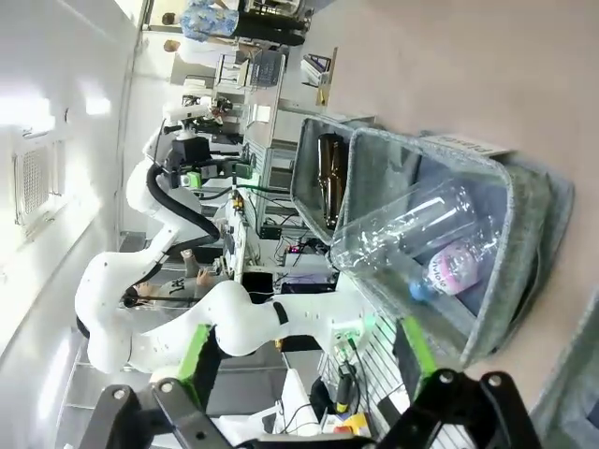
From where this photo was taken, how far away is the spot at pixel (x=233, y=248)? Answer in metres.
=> 2.705 m
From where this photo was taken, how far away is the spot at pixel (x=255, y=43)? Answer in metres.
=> 4.516 m
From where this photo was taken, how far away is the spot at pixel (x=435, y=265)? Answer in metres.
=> 0.388 m
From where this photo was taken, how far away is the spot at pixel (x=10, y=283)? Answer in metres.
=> 2.172 m
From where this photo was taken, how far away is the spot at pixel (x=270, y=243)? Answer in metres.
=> 2.599 m
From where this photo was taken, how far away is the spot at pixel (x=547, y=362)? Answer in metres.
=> 0.264 m
